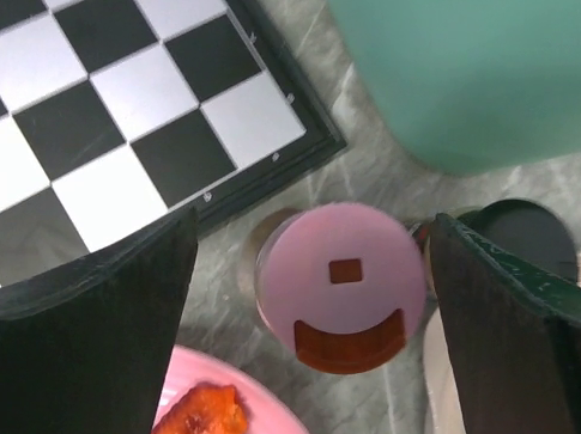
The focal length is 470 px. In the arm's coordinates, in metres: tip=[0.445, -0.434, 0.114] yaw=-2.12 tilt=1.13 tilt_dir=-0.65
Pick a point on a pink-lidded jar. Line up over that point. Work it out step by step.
Pink-lidded jar: pixel (339, 282)
Spot straight below the gripper: (312, 221)
Gap right in the image ≈ 0.006 m
Gap up in the image ≈ -0.019 m
Image right, in the arm's axes = (cos(yaw), sin(yaw)) = (cos(-2.12), sin(-2.12)) = (-0.522, -0.853)
Image up, in the arm's axes = (-sin(yaw), cos(yaw)) = (0.853, -0.522)
Move = gap right × image right + gap up × image up = 0.006 × (-0.522, -0.853) + (-0.019) × (0.853, -0.522) = (-0.019, 0.005) m
Target = tip + move = (0.445, -0.434) + (-0.019, 0.005) = (0.426, -0.429) m
Distance to move = √((-0.019)² + 0.005²) = 0.01965 m
Lined up before moving (within 0.02 m)? 0.01965 < 0.02, so yes
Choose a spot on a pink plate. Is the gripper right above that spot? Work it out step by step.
Pink plate: pixel (276, 428)
Spot straight below the gripper: (312, 221)
Gap right in the image ≈ -0.002 m
Gap up in the image ≈ -0.082 m
Image right, in the arm's axes = (cos(yaw), sin(yaw)) = (cos(-2.12), sin(-2.12)) = (-0.522, -0.853)
Image up, in the arm's axes = (-sin(yaw), cos(yaw)) = (0.853, -0.522)
Move = gap right × image right + gap up × image up = -0.002 × (-0.522, -0.853) + (-0.082) × (0.853, -0.522) = (-0.069, 0.045) m
Target = tip + move = (0.445, -0.434) + (-0.069, 0.045) = (0.376, -0.389) m
Distance to move = √((-0.069)² + 0.045²) = 0.082 m
Lined up (within 0.02 m)? 0.082 ≥ 0.02, so no
